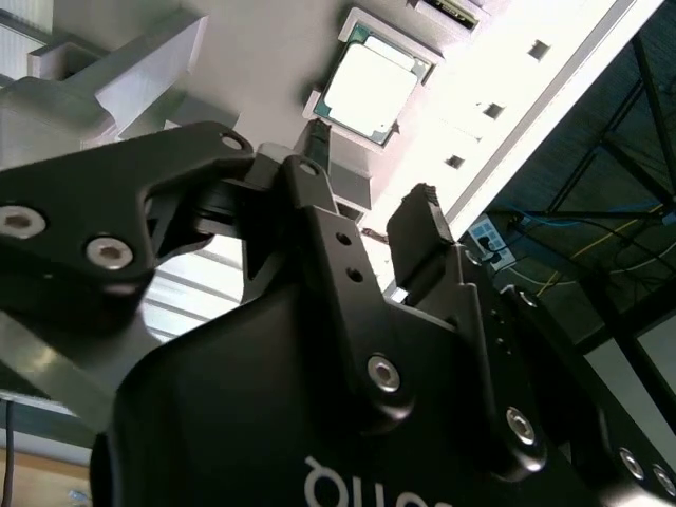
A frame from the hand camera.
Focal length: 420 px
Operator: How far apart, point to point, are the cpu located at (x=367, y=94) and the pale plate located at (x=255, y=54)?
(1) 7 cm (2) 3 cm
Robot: 1
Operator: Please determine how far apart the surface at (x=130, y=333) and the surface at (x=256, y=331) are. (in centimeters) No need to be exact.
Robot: 2 cm.
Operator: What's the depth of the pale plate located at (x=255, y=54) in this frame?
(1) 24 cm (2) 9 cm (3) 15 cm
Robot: 1
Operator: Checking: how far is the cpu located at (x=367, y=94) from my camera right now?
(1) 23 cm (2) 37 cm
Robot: 1
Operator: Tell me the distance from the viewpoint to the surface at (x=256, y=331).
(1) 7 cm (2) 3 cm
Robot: 1
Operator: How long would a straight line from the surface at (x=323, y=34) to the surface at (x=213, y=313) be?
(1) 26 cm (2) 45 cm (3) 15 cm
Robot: 1
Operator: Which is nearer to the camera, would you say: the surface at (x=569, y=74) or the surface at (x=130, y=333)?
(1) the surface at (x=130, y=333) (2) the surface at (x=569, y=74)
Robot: 1
